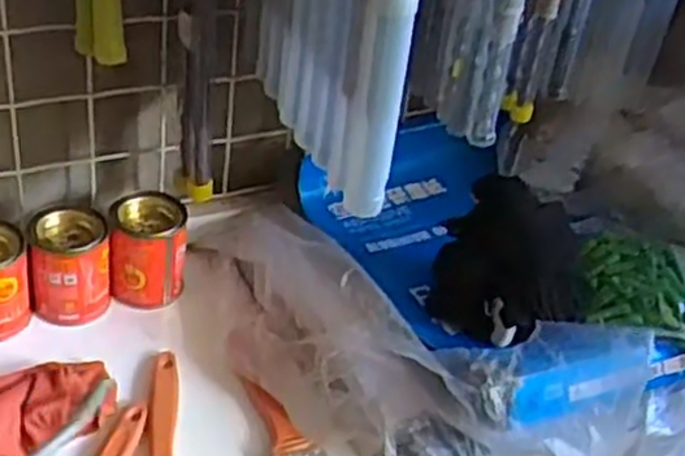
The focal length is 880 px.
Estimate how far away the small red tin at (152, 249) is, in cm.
63.6
